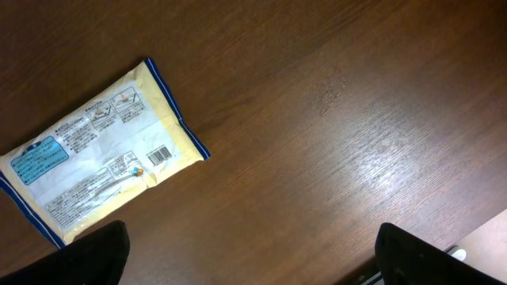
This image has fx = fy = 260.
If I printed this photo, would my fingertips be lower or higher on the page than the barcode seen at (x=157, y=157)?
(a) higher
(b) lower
(b) lower

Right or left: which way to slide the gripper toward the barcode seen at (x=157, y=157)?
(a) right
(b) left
(b) left

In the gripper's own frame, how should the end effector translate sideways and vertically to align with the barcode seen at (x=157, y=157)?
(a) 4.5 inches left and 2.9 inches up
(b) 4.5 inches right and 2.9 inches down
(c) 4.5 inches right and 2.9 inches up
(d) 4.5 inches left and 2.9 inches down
(d) 4.5 inches left and 2.9 inches down

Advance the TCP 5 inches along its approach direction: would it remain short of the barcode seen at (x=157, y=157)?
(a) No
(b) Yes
(b) Yes

